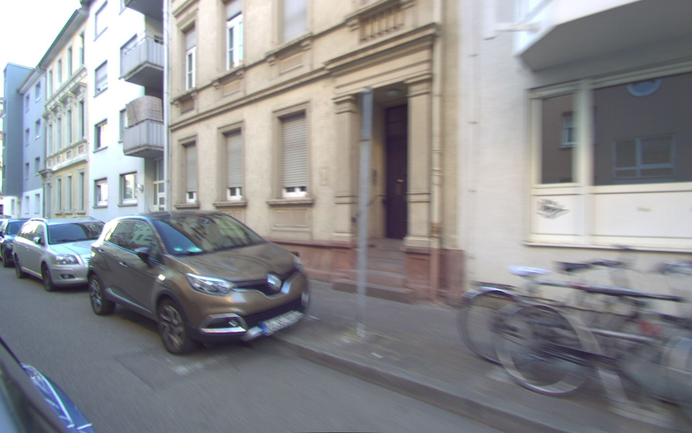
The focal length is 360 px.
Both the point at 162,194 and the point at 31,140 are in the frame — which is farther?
the point at 31,140

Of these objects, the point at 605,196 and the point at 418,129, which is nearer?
the point at 605,196

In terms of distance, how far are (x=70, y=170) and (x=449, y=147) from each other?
23.3 meters

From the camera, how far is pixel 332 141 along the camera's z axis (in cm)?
733

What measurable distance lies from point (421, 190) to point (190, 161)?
8.57 m

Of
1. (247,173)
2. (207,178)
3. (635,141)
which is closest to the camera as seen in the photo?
(635,141)

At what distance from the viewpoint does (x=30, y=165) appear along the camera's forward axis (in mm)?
28336

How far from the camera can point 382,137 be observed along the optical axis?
7.71 meters

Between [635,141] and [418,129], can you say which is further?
[418,129]

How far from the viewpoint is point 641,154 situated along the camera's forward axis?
423cm

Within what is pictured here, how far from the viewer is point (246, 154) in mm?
9285

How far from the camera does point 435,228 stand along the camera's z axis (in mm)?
5694

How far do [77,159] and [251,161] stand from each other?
51.6ft

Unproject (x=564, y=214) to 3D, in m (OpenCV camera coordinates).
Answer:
(2.99, -0.02, 4.79)

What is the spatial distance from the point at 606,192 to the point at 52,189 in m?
29.4

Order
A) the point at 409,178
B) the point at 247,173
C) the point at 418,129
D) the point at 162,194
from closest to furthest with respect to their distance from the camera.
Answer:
the point at 418,129, the point at 409,178, the point at 247,173, the point at 162,194

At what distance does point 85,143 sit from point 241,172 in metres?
14.3

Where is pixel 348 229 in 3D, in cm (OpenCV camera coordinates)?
(16, 27, 695)

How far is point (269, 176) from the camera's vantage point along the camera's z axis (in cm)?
868

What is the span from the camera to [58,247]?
758 centimetres

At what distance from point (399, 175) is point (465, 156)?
2.14 m

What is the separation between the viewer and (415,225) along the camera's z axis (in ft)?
19.8

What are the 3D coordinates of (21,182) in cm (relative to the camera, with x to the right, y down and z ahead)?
(-2689, -269, 3031)
